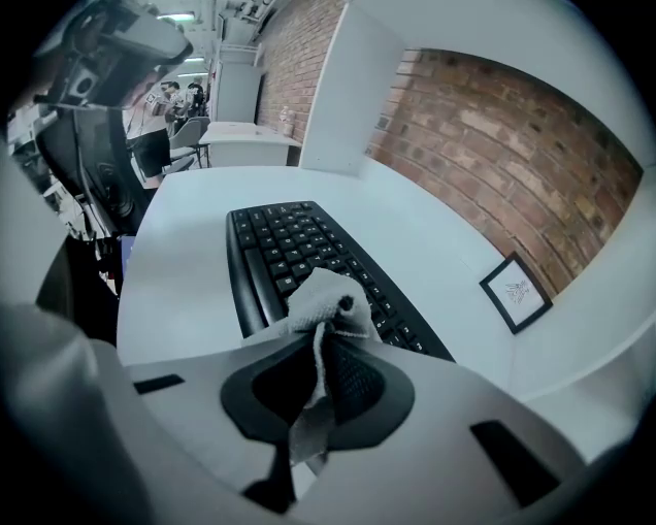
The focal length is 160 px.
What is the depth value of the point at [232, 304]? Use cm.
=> 12.9
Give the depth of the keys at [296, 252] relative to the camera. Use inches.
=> 6.6
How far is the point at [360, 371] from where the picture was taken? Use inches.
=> 2.8
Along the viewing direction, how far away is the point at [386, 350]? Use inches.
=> 3.1
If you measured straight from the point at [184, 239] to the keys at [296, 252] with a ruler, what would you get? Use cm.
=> 15.1
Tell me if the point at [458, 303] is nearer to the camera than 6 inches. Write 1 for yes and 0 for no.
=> 0
